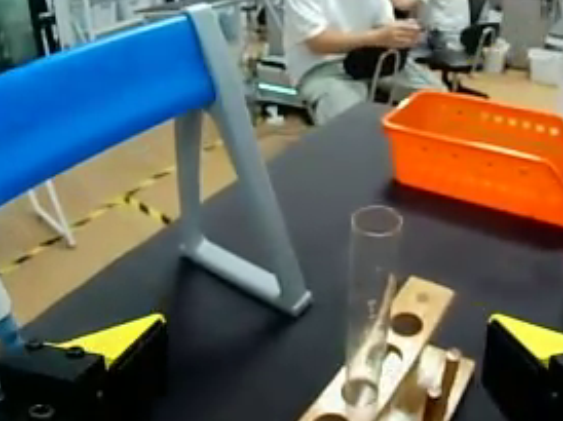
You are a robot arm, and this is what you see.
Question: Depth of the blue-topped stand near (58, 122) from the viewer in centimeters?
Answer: 23.6

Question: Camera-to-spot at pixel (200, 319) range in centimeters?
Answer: 40.9

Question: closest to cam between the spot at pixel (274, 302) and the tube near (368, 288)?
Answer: tube near (368, 288)

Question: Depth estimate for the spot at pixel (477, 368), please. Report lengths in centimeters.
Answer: 32.1

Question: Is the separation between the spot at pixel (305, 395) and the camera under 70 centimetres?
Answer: yep

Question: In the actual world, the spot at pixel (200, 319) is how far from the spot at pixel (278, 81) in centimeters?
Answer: 255.1

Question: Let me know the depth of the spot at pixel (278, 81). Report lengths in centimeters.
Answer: 277.6

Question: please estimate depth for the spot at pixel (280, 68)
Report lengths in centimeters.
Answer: 271.5

